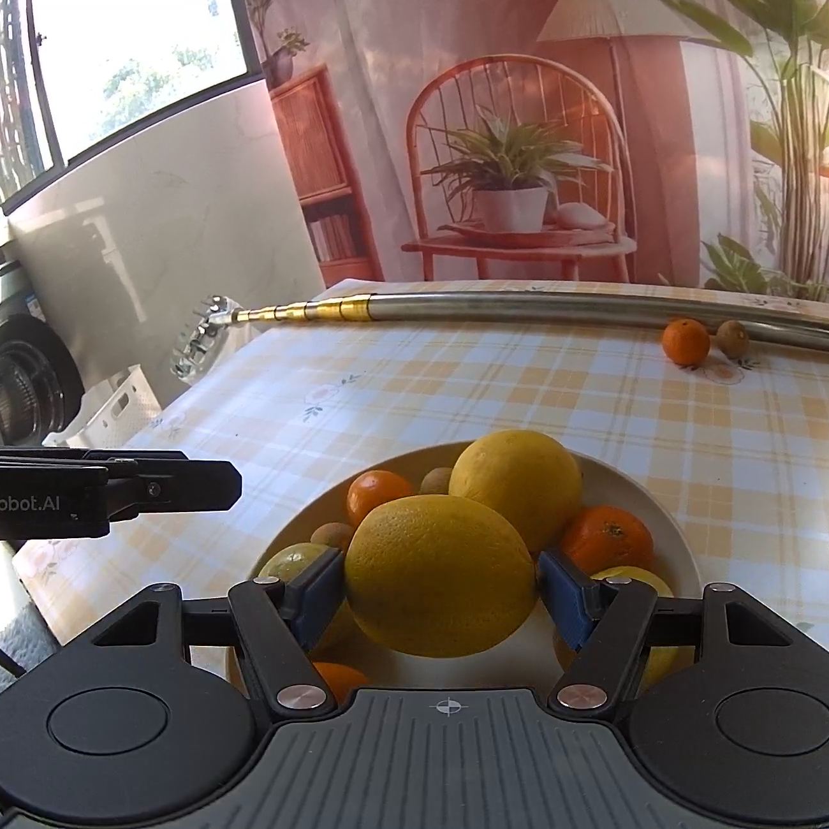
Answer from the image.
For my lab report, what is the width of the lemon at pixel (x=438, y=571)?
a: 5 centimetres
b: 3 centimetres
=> a: 5 centimetres
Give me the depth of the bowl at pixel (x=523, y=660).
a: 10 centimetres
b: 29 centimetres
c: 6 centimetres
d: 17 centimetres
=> d: 17 centimetres
